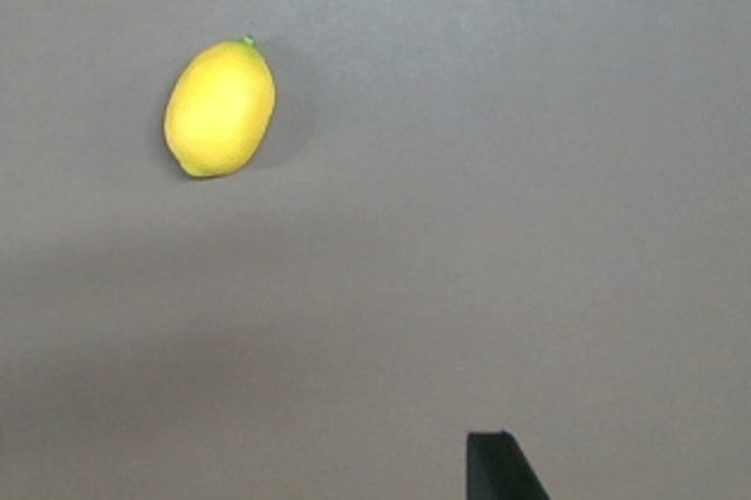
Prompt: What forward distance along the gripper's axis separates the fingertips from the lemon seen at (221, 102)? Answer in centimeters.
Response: 38.1

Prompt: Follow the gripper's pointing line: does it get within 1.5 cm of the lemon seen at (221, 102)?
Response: nope

